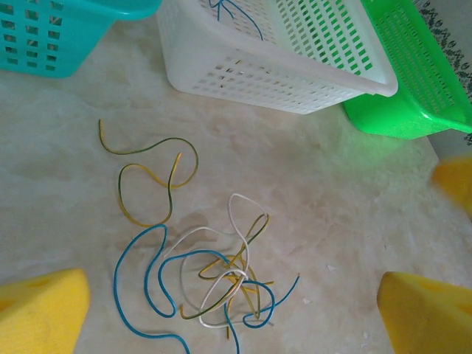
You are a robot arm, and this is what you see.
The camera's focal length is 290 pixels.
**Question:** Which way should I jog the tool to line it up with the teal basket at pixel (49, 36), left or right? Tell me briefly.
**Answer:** From what I can see, left.

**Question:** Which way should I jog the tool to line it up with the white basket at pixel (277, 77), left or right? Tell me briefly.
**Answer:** From what I can see, right.

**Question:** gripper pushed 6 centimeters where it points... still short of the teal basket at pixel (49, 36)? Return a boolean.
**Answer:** True

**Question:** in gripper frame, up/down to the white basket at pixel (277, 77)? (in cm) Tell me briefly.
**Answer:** Around 4.0 centimeters up, I think.

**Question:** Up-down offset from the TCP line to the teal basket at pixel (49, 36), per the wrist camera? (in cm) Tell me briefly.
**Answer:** Should be 7.3 centimeters up.

